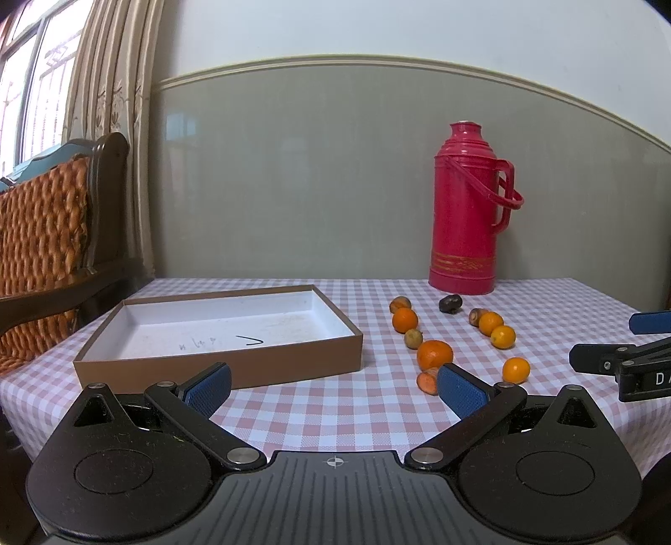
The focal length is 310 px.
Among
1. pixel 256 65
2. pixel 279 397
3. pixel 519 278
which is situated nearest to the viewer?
pixel 279 397

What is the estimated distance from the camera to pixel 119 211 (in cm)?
63.8

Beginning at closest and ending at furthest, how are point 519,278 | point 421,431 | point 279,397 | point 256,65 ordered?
1. point 421,431
2. point 279,397
3. point 256,65
4. point 519,278

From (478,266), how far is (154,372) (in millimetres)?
590

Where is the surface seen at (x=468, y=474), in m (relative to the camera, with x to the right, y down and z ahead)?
(0.027, 0.038, 0.052)

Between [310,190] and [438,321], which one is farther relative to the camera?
[310,190]

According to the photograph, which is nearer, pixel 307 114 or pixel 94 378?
pixel 94 378

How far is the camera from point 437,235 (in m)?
0.639

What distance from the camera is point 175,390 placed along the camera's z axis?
0.094m

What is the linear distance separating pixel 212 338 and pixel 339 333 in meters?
0.178

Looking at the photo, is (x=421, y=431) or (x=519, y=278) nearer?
(x=421, y=431)

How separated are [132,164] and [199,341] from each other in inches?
22.40

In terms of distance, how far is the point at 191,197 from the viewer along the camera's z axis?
71.6 centimetres

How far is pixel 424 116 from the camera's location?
648mm

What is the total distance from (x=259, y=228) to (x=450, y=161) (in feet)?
1.509

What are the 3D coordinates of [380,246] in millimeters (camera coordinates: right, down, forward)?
(106, -103, 739)

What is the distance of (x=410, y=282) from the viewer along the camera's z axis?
0.699m

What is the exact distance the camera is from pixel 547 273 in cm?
73.9

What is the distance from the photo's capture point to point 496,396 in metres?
0.085

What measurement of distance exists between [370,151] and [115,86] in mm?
728

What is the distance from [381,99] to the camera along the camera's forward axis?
0.641m

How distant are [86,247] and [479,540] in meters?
0.800

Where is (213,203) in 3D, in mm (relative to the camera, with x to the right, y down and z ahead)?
(-304, -214, 719)
